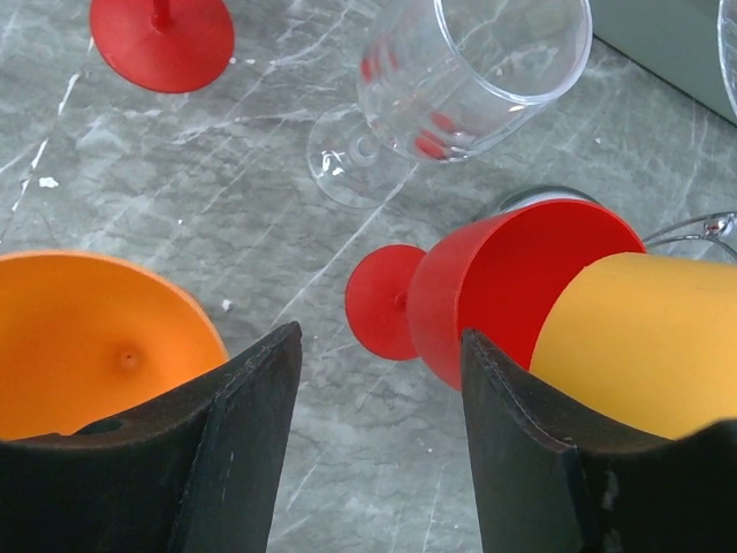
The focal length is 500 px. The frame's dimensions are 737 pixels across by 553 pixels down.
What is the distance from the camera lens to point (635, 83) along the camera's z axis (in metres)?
0.39

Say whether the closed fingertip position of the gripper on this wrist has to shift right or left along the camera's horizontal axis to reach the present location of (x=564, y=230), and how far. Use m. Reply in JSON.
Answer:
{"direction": "right", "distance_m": 0.069}

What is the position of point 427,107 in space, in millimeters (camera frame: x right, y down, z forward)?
(20, -58, 169)

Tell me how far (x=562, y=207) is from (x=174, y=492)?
0.15 meters

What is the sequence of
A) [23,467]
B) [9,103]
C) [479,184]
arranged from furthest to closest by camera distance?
[479,184] → [9,103] → [23,467]

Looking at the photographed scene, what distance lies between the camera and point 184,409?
86 mm

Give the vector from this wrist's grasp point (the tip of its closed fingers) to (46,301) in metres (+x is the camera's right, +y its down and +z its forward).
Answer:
(-0.100, -0.011, 0.006)

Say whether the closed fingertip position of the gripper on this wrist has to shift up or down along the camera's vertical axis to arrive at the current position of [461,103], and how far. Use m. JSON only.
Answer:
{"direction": "up", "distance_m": 0.073}

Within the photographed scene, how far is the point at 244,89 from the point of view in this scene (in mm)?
304

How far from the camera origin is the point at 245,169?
0.30 metres

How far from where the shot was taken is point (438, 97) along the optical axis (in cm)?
16.2

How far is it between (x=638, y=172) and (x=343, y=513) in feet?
1.11

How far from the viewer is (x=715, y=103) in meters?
0.40

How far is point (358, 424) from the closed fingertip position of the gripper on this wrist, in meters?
0.18

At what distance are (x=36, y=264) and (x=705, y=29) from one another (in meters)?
0.39

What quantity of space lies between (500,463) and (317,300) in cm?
23.3

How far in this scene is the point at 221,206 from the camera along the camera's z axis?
297 millimetres

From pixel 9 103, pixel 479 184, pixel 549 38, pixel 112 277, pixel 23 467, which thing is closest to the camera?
pixel 23 467

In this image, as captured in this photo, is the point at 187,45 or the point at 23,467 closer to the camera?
the point at 23,467

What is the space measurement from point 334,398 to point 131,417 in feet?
0.78

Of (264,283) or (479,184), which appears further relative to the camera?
(479,184)

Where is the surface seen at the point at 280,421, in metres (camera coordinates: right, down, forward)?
(-0.021, 0.035, 0.124)

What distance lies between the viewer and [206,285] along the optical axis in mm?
293

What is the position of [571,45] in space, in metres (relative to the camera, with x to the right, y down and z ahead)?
(0.067, -0.076, 0.159)

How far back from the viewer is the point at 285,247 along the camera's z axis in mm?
307

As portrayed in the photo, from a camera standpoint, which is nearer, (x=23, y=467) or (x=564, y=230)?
(x=23, y=467)

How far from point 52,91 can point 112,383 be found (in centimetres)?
16.3
